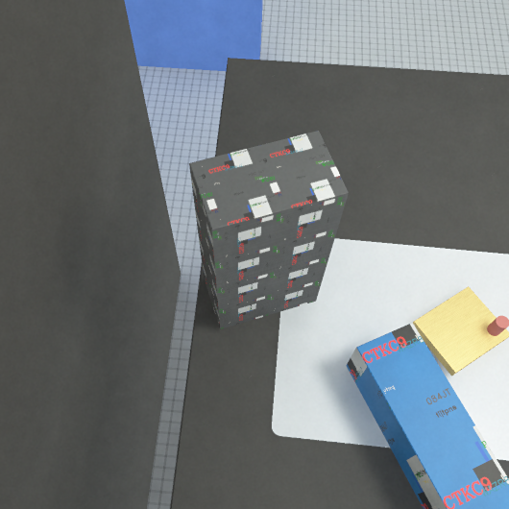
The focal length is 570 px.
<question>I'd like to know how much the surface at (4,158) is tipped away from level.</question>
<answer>90°.</answer>
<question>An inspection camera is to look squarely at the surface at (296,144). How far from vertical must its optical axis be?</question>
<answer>0°.</answer>
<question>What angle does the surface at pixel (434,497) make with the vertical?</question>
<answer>1°.</answer>
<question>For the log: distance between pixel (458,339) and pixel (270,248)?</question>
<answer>30.6 centimetres.</answer>
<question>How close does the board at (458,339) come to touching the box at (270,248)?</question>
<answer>12.7 centimetres.</answer>
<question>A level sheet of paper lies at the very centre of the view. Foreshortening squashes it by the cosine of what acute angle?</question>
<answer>28°.</answer>
